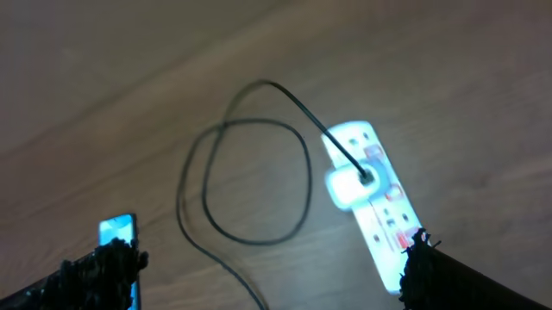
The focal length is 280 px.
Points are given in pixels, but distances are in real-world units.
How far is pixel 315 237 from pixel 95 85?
494 millimetres

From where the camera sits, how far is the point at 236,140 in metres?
0.449

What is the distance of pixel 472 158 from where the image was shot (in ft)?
1.101

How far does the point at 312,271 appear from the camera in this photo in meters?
0.365

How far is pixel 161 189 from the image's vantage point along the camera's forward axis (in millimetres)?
475

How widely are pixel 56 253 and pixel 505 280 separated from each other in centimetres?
69.5

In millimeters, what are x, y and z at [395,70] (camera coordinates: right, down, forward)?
(172, -118, 392)

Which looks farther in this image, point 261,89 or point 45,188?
point 45,188

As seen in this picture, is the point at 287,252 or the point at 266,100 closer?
the point at 287,252

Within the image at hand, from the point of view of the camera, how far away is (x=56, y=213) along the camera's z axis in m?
0.545

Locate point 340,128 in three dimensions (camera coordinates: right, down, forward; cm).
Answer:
(8.9, -3.3, 37.2)

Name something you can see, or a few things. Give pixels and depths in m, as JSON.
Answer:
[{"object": "strip", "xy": [371, 202], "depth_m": 0.338}]

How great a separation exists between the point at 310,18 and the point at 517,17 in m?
0.275

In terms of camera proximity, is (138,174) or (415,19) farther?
(138,174)

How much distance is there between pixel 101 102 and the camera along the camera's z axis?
57.7 centimetres

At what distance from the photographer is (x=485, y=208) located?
319 mm

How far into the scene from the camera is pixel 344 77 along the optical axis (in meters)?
0.414

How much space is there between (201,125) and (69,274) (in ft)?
1.402
